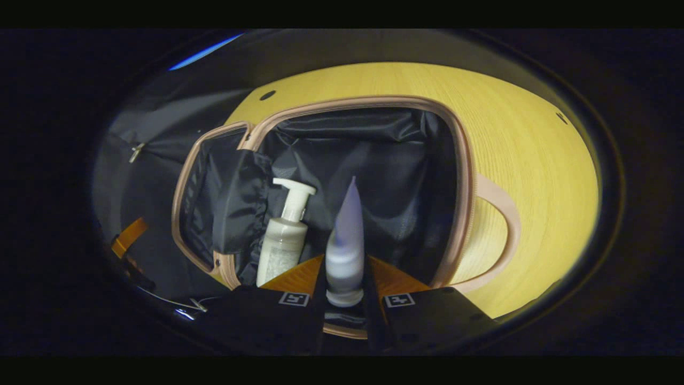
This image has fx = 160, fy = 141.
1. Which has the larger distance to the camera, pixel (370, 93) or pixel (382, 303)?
pixel (370, 93)
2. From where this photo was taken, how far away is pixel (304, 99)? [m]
0.284
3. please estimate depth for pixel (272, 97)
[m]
0.340
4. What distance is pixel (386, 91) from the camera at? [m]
0.206
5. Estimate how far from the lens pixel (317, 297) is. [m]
0.077
